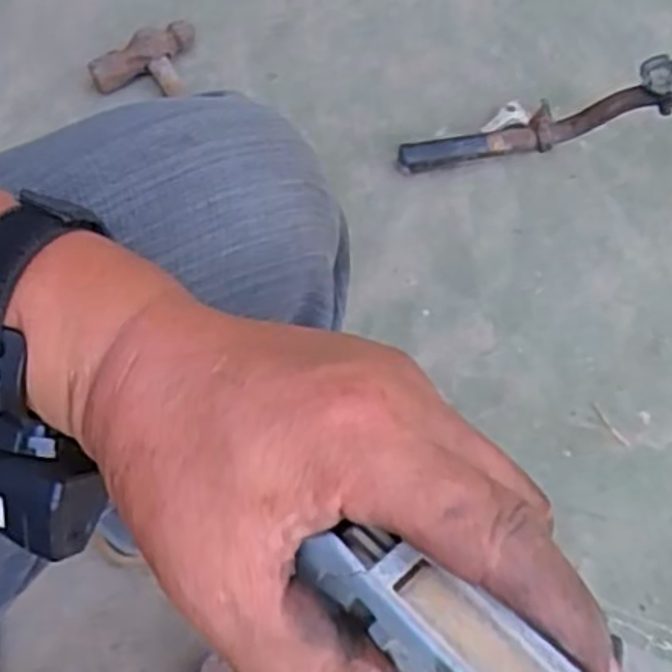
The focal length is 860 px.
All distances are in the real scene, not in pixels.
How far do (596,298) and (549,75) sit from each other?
0.25 m

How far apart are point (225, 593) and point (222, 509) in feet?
0.07

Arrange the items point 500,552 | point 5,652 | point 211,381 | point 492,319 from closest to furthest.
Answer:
point 500,552
point 211,381
point 5,652
point 492,319

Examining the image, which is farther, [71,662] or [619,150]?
[619,150]

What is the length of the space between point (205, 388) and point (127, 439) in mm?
25

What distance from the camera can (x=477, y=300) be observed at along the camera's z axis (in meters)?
0.83

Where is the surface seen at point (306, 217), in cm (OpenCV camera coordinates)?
(-1.2, -4.8, 34.4)

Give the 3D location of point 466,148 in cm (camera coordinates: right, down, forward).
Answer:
(13.2, -19.0, 86.1)

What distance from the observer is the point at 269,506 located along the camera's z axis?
0.22 metres

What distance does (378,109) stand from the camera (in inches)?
35.22

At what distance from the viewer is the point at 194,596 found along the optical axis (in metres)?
0.22

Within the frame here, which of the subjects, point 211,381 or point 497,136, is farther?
point 497,136

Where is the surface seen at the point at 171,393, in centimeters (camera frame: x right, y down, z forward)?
(-4.4, 1.5, 23.2)

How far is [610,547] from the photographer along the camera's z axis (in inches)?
29.73

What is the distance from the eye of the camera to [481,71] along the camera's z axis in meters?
0.90

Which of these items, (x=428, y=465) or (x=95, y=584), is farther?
(x=95, y=584)

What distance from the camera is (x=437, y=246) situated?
0.85 m

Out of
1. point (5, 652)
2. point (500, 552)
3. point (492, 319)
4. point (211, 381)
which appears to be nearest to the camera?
point (500, 552)

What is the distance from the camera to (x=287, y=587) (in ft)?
0.74

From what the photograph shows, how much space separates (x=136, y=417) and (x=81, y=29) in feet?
2.84

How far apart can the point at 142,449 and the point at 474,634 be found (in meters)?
0.09

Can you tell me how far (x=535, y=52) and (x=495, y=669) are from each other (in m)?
0.82

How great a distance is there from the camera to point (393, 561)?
0.729ft
